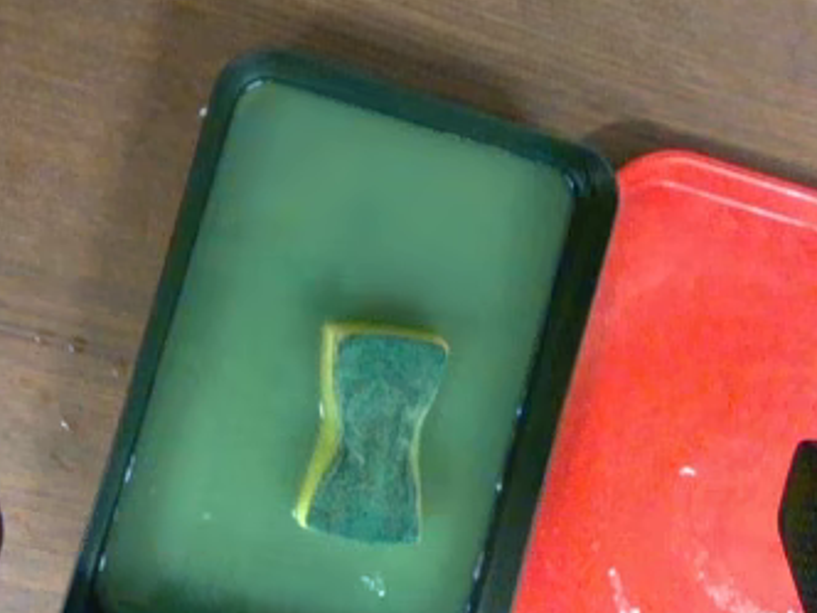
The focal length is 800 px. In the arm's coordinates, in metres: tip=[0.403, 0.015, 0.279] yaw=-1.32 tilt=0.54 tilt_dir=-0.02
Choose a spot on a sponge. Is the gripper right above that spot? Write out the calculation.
Sponge: at (358, 503)
Spot straight below the gripper: (297, 314)
Error right in the picture ~ 0.027 m
Error up in the picture ~ -0.081 m
Picture right, in the arm's axes = (cos(yaw), sin(yaw)) = (cos(-1.32), sin(-1.32)) = (0.248, -0.969)
Picture up, in the arm's axes = (-sin(yaw), cos(yaw)) = (0.969, 0.248)
Move = error right * picture right + error up * picture up = 0.027 * (0.248, -0.969) + (-0.081) * (0.969, 0.248) = (-0.072, -0.046) m
Target = tip + move = (0.403, 0.015) + (-0.072, -0.046) = (0.331, -0.031) m
Length of the move = sqrt((-0.072)**2 + (-0.046)**2) = 0.085 m
Lined up (within 0.02 m)? 0.085 >= 0.02, so no
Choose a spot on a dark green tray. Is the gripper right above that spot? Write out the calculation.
Dark green tray: at (594, 217)
Spot straight below the gripper: (297, 314)
Error right in the picture ~ 0.138 m
Error up in the picture ~ 0.047 m
Picture right, in the arm's axes = (cos(yaw), sin(yaw)) = (cos(-1.32), sin(-1.32)) = (0.248, -0.969)
Picture up, in the arm's axes = (-sin(yaw), cos(yaw)) = (0.969, 0.248)
Move = error right * picture right + error up * picture up = 0.138 * (0.248, -0.969) + 0.047 * (0.969, 0.248) = (0.080, -0.122) m
Target = tip + move = (0.403, 0.015) + (0.080, -0.122) = (0.483, -0.107) m
Length of the move = sqrt(0.080**2 + (-0.122)**2) = 0.146 m
Lined up (within 0.02 m)? 0.146 >= 0.02, so no
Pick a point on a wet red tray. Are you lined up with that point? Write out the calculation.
Wet red tray: at (801, 318)
Spot straight below the gripper: (297, 314)
Error right in the picture ~ 0.266 m
Error up in the picture ~ -0.003 m
Picture right, in the arm's axes = (cos(yaw), sin(yaw)) = (cos(-1.32), sin(-1.32)) = (0.248, -0.969)
Picture up, in the arm's axes = (-sin(yaw), cos(yaw)) = (0.969, 0.248)
Move = error right * picture right + error up * picture up = 0.266 * (0.248, -0.969) + (-0.003) * (0.969, 0.248) = (0.063, -0.258) m
Target = tip + move = (0.403, 0.015) + (0.063, -0.258) = (0.466, -0.243) m
Length of the move = sqrt(0.063**2 + (-0.258)**2) = 0.266 m
Lined up (within 0.02 m)? 0.266 >= 0.02, so no
